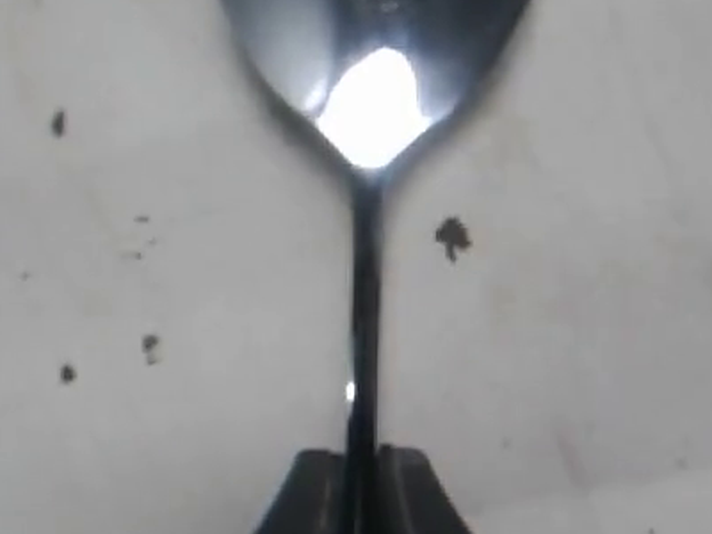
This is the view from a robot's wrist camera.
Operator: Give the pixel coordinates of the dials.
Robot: Not in the image
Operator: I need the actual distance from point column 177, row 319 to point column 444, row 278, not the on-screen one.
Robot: Around 38 mm
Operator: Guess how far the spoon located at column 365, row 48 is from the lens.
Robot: Around 105 mm
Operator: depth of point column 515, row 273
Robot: Around 119 mm
